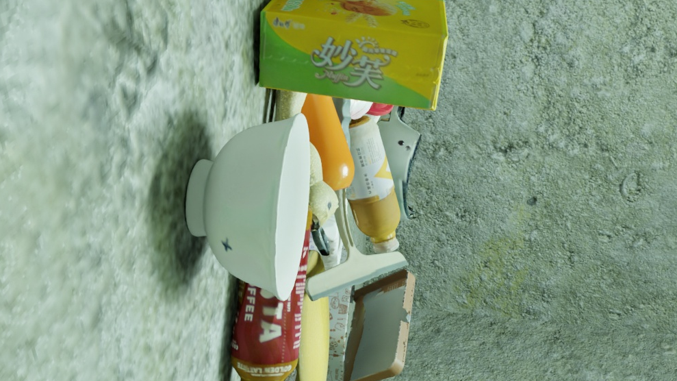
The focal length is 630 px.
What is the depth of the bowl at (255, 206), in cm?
40.1
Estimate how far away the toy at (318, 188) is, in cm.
59.9
